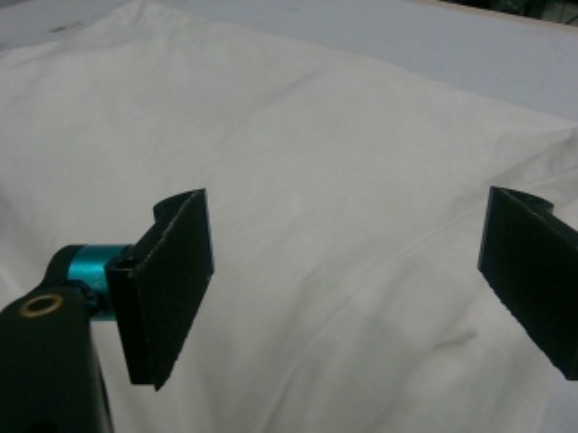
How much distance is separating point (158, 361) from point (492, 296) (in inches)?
5.07

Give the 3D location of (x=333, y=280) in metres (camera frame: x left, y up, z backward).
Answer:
(-0.019, -0.028, -0.169)

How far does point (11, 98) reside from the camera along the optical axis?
324 mm

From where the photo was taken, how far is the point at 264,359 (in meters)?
0.144

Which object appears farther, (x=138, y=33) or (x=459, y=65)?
(x=138, y=33)

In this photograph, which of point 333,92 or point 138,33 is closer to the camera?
point 333,92

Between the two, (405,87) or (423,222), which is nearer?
(423,222)

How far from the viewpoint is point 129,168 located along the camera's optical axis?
9.51 inches

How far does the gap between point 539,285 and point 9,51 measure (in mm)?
481

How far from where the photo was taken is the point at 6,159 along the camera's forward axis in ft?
0.853

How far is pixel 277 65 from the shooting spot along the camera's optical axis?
1.066 feet

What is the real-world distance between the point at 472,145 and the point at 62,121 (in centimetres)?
28.1

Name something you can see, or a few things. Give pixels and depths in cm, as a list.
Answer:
- shirt (304, 181): 21.4 cm

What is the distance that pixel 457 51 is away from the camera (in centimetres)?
32.7

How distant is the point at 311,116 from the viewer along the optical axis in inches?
10.17

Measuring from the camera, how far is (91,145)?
26.4 centimetres

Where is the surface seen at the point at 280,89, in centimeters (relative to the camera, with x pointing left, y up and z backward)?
(0.6, 9.5, -29.4)

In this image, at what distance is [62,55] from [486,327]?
1.382ft
